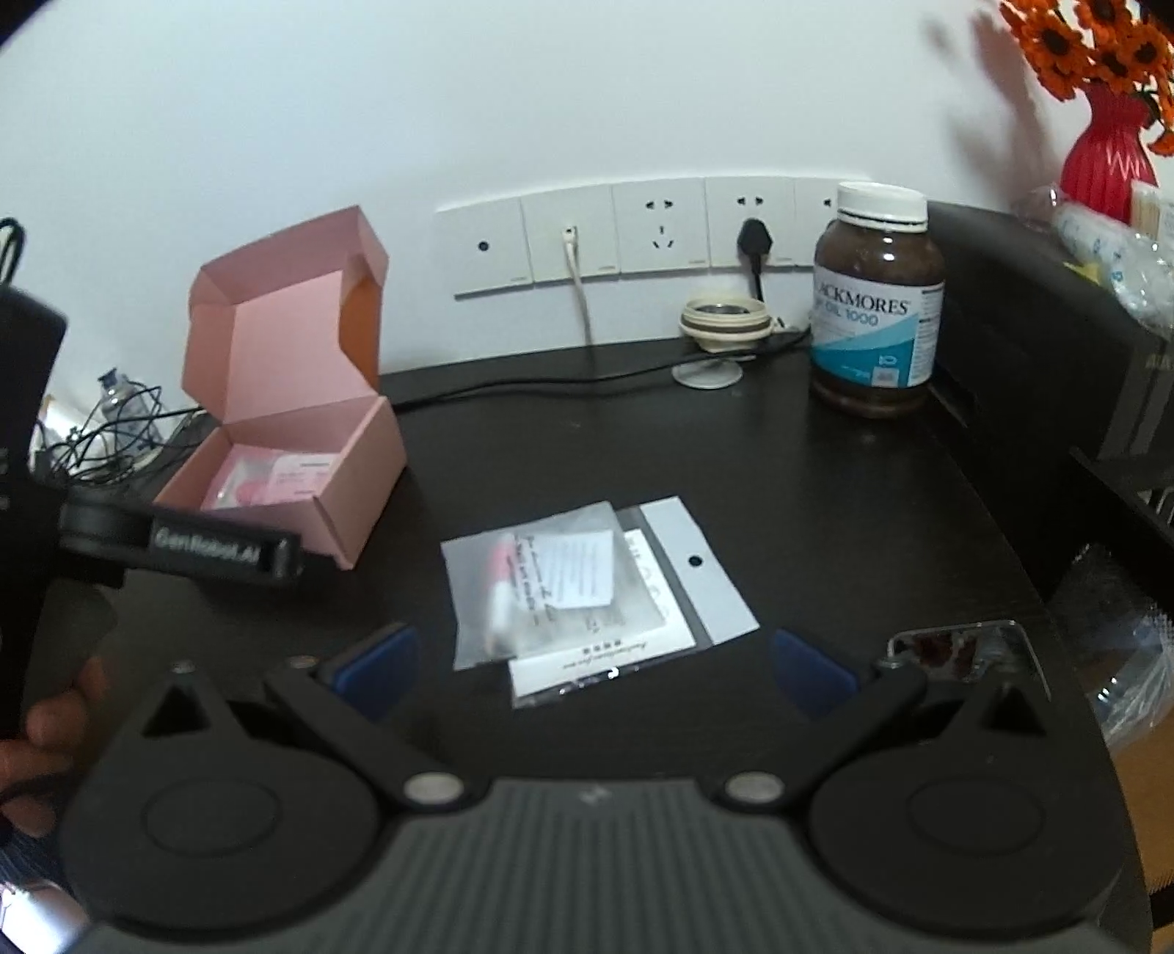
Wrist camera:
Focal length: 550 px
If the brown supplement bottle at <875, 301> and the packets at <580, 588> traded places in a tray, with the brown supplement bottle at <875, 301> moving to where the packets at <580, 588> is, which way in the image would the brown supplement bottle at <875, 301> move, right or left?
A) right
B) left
B
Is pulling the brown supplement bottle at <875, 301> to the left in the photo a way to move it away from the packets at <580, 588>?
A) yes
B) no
B
